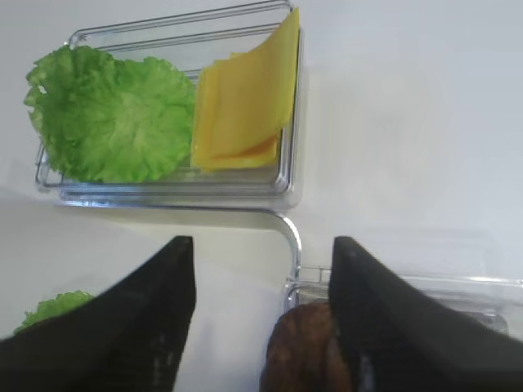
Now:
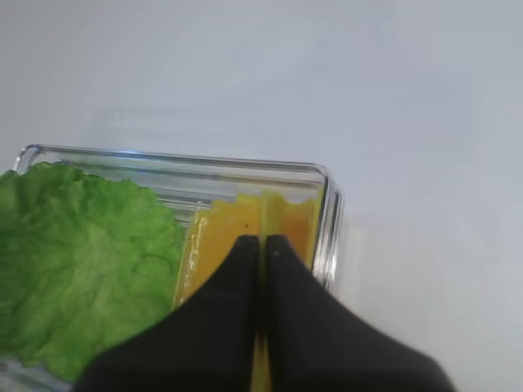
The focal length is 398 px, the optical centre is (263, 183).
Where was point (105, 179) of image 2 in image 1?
[130, 60]
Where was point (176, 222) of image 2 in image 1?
[188, 80]
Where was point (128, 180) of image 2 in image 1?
[148, 57]
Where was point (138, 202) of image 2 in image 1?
[158, 71]
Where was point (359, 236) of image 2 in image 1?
[317, 76]
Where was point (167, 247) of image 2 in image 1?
[183, 97]
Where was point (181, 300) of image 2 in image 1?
[199, 124]
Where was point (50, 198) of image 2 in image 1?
[92, 71]
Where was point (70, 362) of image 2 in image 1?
[122, 177]
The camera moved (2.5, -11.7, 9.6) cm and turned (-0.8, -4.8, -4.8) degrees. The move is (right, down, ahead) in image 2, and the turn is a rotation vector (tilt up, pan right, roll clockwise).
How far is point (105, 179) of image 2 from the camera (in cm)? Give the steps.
Same point in image 1: (130, 60)
Lens distortion: small
Corrected for the turn = (130, 60) rotated by (0.8, 4.8, 4.8) degrees = (176, 48)
Disparity in y = 48 - 179 = -131 px
Pixels from centre = 48 - 183 = -135 px
Depth = (focal length · move down - pixels from centre · move ahead) / disparity = (398 · (-11.7) - (-135) · 9.6) / (-131) = (-4656.6 - (-1296)) / (-131) = -3360.6 / (-131) = 25.7 cm
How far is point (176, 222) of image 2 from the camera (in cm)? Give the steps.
Same point in image 1: (188, 80)
Lens distortion: small
Corrected for the turn = (188, 80) rotated by (0.8, 4.8, 4.8) degrees = (231, 71)
Disparity in y = 71 - 222 = -151 px
Pixels from centre = 71 - 183 = -112 px
Depth = (focal length · move down - pixels from centre · move ahead) / disparity = (398 · (-11.7) - (-112) · 9.6) / (-151) = (-4656.6 - (-1075.2)) / (-151) = -3581.4 / (-151) = 23.7 cm
